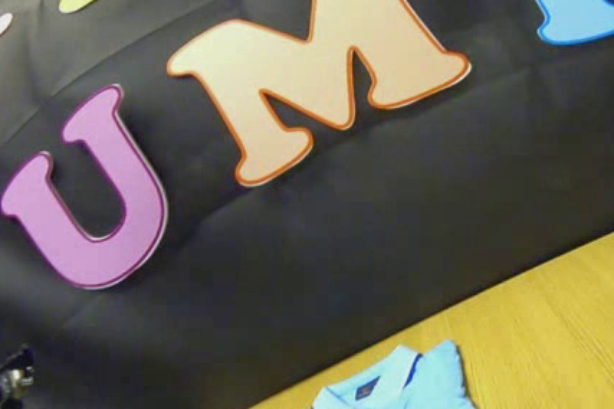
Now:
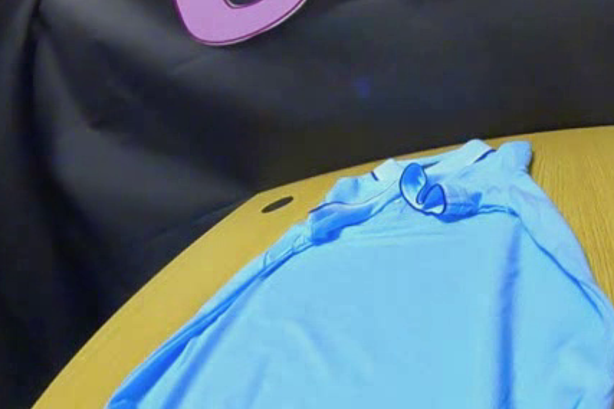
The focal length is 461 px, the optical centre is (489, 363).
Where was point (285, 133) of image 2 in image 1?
[206, 369]
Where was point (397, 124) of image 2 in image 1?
[313, 337]
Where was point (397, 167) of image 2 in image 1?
[336, 402]
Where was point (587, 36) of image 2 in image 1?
[462, 190]
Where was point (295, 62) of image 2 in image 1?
[185, 296]
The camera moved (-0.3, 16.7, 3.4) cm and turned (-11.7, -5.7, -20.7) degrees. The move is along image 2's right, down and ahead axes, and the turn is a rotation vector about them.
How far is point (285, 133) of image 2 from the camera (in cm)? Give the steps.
Match in image 1: (206, 369)
Lens distortion: too large to triangulate
Estimated depth ≈ 63.9 cm
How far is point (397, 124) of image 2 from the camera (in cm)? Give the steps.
Match in image 1: (313, 337)
Lens distortion: too large to triangulate
Estimated depth ≈ 64.1 cm
